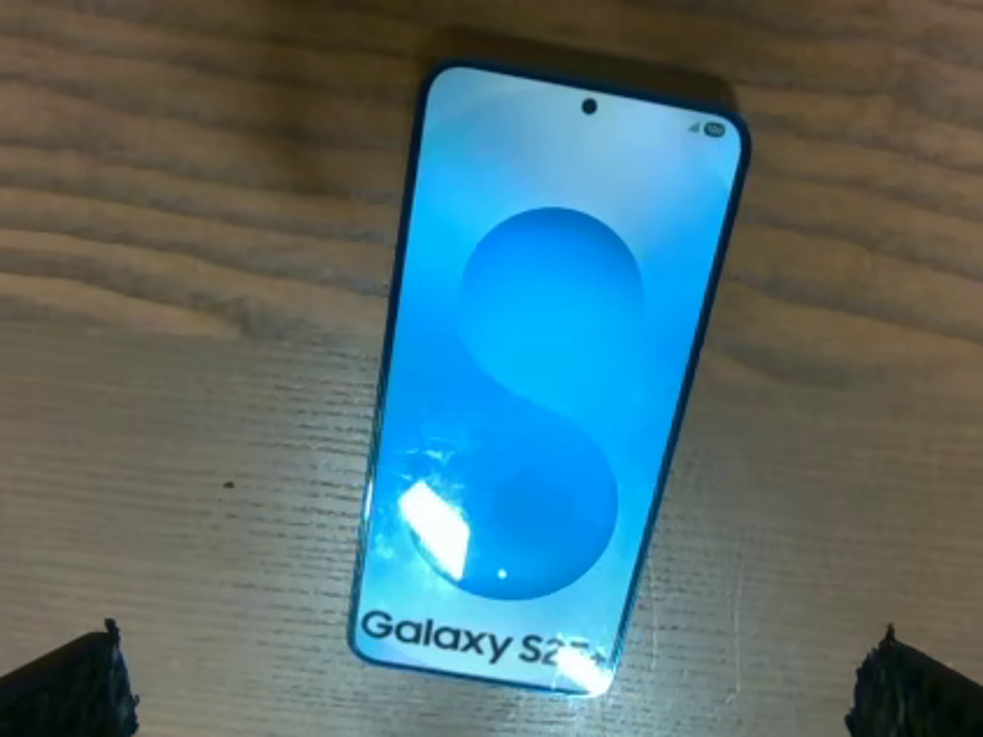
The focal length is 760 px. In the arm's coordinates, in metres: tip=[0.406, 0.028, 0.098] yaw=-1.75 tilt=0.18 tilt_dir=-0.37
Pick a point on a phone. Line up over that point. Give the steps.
Phone: pixel (575, 177)
Where the gripper would land: (484, 445)
Gap right in the image ~ 0.020 m
Gap up in the image ~ 0.065 m
Image right, in the arm's axes = (cos(yaw), sin(yaw)) = (cos(-1.75), sin(-1.75)) = (-0.178, -0.984)
Image up, in the arm's axes = (-sin(yaw), cos(yaw)) = (0.984, -0.178)
Move = gap right * image right + gap up * image up = 0.020 * (-0.178, -0.984) + 0.065 * (0.984, -0.178) = (0.060, -0.031) m
Goal = tip + move = (0.406, 0.028) + (0.060, -0.031) = (0.466, -0.003) m
Length of the move = sqrt(0.060**2 + (-0.031)**2) = 0.068 m
Lined up already (within 0.02 m)? 0.068 >= 0.02, so no
